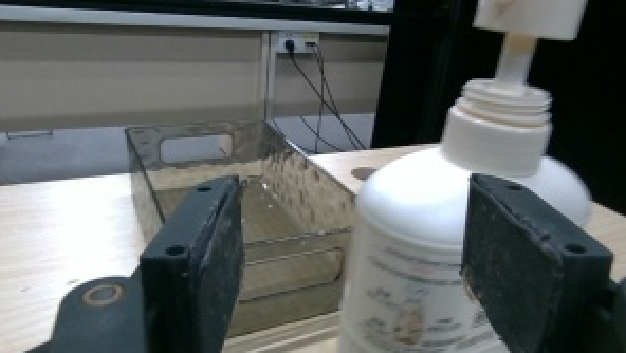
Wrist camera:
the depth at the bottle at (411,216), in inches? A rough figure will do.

6

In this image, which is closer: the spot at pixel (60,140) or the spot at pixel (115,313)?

spot at pixel (115,313)

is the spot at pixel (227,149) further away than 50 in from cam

no

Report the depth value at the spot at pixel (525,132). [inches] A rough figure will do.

6

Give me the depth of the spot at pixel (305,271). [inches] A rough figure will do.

13

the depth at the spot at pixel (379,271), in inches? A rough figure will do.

7

